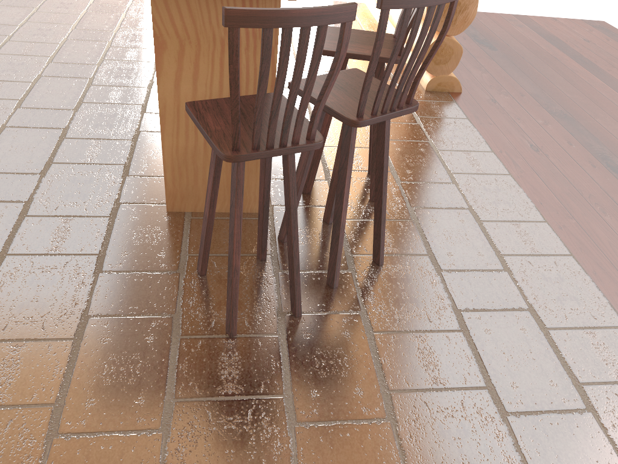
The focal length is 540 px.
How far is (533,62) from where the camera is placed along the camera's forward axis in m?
5.44

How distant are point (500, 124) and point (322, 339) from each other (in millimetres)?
2698

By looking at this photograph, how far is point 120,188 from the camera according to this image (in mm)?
2979

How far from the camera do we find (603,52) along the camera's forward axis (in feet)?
19.5

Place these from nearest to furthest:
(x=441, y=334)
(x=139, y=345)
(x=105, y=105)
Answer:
1. (x=139, y=345)
2. (x=441, y=334)
3. (x=105, y=105)

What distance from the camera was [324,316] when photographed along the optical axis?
2.37 metres

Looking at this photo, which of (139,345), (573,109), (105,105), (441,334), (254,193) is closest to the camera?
(139,345)

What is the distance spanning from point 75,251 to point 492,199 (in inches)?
93.3

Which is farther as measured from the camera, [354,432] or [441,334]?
[441,334]

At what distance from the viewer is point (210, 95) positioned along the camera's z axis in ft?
8.15

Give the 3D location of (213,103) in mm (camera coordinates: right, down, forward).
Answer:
(-356, -482, 2002)

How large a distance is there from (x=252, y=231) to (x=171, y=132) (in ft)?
2.10

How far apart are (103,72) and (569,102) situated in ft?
12.8

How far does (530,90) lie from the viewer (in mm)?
4808

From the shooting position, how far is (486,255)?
2832 millimetres

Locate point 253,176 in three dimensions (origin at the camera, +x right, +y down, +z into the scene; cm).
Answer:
(-29, -29, 278)

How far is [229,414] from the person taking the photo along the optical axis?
194cm

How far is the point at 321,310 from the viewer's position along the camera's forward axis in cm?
240

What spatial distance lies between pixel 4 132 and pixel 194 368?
2.23 m

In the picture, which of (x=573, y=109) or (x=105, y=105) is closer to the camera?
(x=105, y=105)

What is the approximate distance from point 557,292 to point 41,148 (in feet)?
9.87

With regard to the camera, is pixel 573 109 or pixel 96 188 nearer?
pixel 96 188

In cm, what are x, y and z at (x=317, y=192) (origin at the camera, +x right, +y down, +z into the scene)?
(5, -23, 315)
